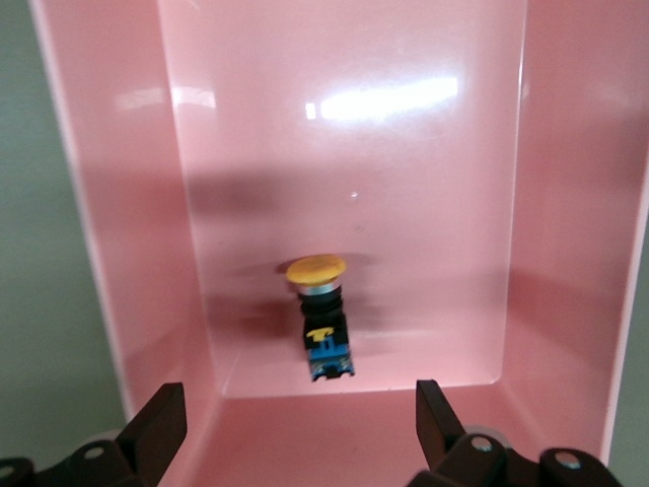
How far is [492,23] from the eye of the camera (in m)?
0.232

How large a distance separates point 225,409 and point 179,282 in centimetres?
11.0

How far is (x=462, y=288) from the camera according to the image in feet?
0.915

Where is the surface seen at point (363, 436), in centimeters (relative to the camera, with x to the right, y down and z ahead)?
(2.5, 13.0, 26.4)

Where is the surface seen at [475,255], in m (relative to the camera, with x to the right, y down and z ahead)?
(0.103, 0.007, 0.272)

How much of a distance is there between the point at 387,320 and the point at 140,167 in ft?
0.623

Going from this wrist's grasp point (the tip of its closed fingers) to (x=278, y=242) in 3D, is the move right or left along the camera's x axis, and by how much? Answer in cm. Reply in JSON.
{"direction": "left", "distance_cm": 2.2}

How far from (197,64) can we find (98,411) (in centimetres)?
27.0

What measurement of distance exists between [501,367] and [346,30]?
258 mm

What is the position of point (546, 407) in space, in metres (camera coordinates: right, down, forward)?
(0.135, 0.100, 0.240)

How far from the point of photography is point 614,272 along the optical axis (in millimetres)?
181

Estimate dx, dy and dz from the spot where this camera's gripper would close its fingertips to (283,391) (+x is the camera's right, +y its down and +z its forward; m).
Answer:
(-0.023, 0.053, 0.139)

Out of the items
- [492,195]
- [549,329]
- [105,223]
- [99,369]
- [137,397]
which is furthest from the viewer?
[99,369]

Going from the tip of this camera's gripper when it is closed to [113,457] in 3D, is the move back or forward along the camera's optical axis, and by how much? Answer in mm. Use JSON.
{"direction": "back", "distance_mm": 61}

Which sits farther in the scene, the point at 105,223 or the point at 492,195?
the point at 492,195

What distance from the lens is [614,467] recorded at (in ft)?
1.062

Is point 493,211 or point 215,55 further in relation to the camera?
point 493,211

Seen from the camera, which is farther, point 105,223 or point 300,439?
point 300,439

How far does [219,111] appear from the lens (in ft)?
0.805

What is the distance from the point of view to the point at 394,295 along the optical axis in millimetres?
281

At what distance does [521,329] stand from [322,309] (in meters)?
0.135

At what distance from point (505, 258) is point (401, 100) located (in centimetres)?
12.9

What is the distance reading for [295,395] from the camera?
0.304m

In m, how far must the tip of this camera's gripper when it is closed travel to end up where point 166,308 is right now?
0.112

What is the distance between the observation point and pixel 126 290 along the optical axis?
0.193 metres

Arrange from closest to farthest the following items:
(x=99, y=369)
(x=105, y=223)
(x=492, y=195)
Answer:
(x=105, y=223) → (x=492, y=195) → (x=99, y=369)

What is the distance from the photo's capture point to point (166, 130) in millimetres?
238
